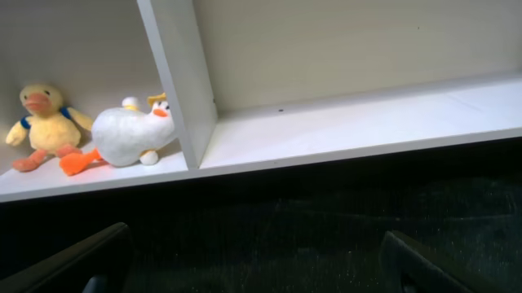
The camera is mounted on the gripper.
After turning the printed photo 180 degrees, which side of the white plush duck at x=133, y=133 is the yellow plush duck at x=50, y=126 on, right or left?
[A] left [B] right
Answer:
[B] right
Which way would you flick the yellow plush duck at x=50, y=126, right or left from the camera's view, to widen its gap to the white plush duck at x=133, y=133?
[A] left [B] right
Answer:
[A] left
